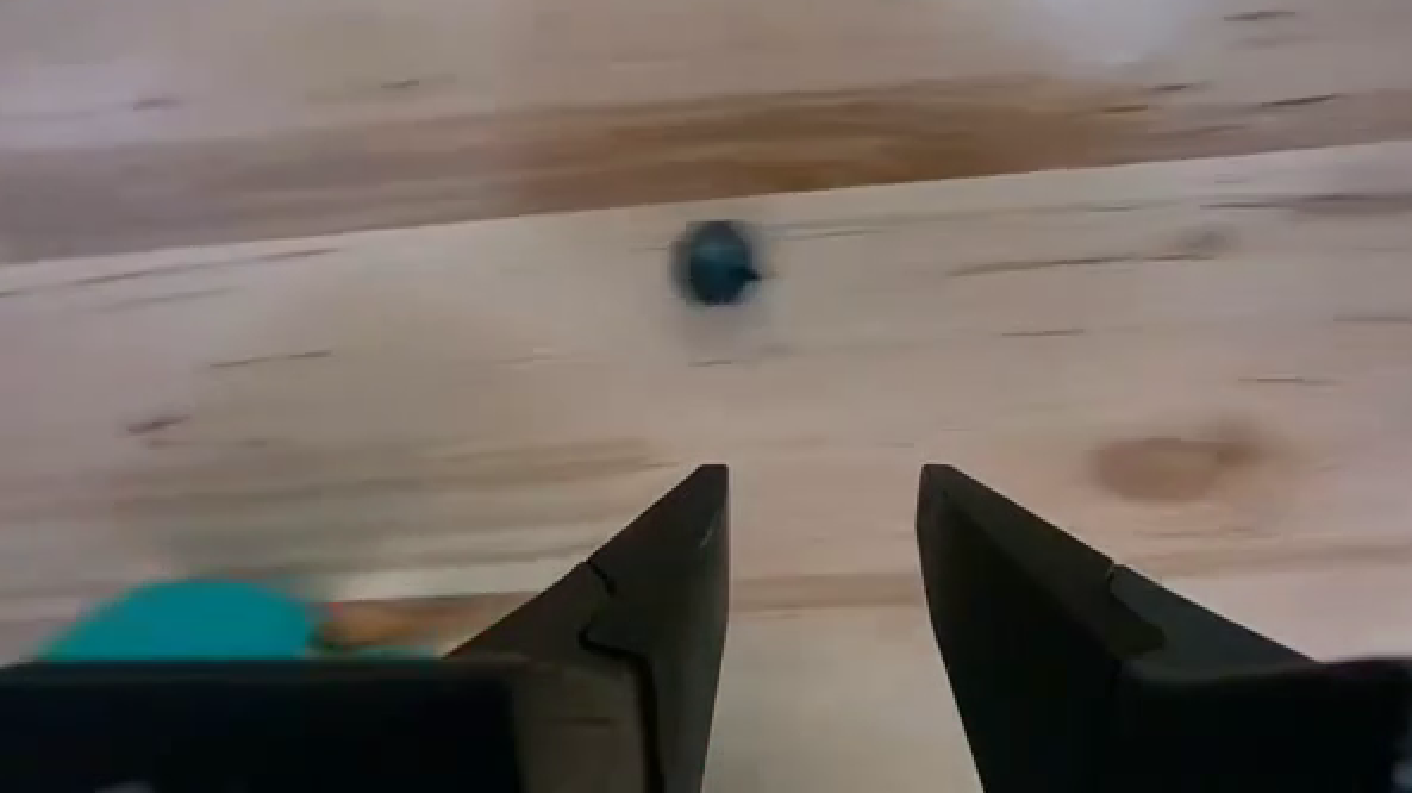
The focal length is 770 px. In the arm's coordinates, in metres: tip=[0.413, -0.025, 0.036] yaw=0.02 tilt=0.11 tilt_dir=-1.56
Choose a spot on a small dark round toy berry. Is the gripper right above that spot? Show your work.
Small dark round toy berry: pixel (717, 272)
Going straight down, the gripper lands at: (819, 360)
Error right in the picture ~ -0.020 m
Error up in the picture ~ 0.019 m
Picture right, in the arm's axes = (cos(yaw), sin(yaw)) = (cos(0.02), sin(0.02)) = (1.000, 0.020)
Picture up, in the arm's axes = (-sin(yaw), cos(yaw)) = (-0.020, 1.000)
Move = error right * picture right + error up * picture up = -0.020 * (1.000, 0.020) + 0.019 * (-0.020, 1.000) = (-0.020, 0.019) m
Target = tip + move = (0.413, -0.025) + (-0.020, 0.019) = (0.393, -0.006) m
Distance to move = sqrt((-0.020)**2 + 0.019**2) = 0.028 m
Lined up (within 0.02 m)? 0.028 >= 0.02, so no
